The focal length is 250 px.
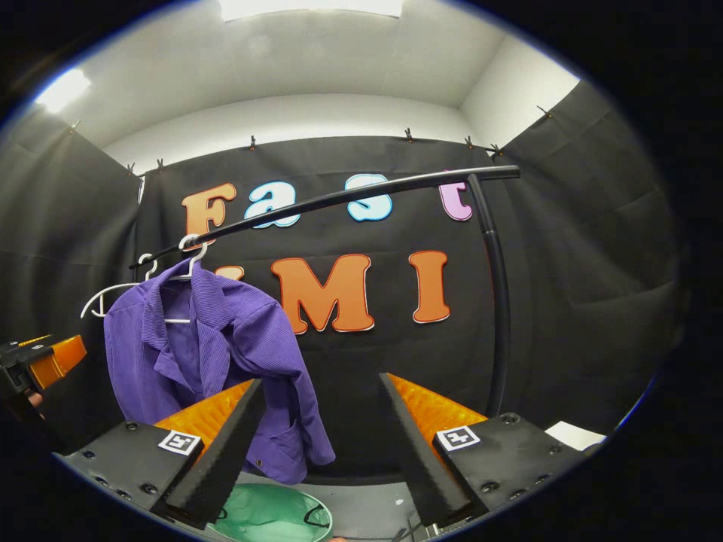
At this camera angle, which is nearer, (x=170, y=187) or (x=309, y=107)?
(x=170, y=187)

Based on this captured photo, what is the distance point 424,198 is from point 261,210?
2.367 ft

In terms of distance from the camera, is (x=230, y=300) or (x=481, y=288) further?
(x=481, y=288)

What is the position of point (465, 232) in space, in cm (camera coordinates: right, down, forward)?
(47.6, -19.2, 101.0)

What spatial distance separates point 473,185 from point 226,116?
83.34 inches

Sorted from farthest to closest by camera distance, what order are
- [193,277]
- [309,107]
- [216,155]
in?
[309,107]
[216,155]
[193,277]

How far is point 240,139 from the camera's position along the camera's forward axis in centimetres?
130.4

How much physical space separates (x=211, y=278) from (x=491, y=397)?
1.695ft

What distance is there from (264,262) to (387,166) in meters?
0.75

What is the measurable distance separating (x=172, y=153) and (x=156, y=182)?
61.8cm

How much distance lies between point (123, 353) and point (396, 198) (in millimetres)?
1102

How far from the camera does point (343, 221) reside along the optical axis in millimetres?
967

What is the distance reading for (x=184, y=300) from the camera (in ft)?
1.31

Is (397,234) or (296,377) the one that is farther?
(397,234)

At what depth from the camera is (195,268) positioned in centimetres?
40.6

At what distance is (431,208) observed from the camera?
101.6cm

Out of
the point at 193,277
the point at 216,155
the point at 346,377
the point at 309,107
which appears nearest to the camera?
the point at 193,277

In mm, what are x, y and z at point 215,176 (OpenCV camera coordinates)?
(-708, -558, 969)

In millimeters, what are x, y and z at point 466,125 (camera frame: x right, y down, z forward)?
(893, -1272, 1439)

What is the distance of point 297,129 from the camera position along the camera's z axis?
133.5cm

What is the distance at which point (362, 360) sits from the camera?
86.2cm

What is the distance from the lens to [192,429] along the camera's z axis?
0.06 meters

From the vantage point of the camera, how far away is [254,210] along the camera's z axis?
945mm
